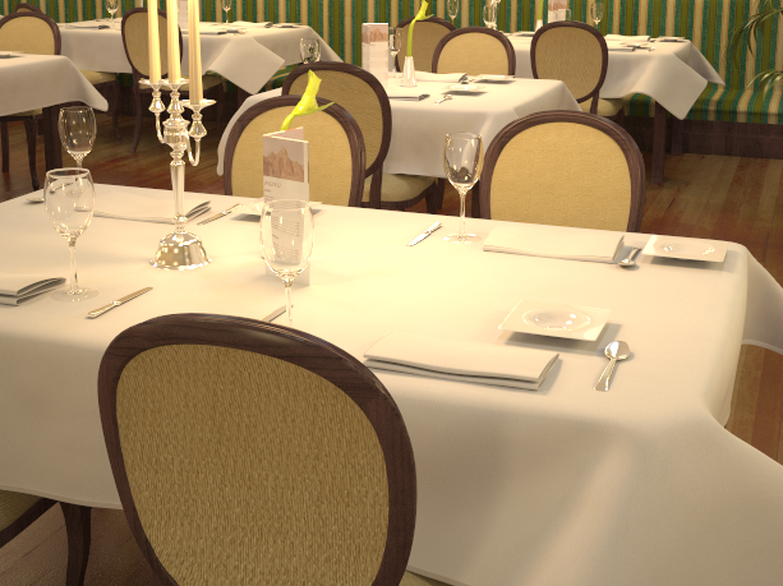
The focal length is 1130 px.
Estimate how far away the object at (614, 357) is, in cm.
172.2
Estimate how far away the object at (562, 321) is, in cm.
188.3
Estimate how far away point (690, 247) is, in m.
2.312
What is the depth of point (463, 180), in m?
2.395
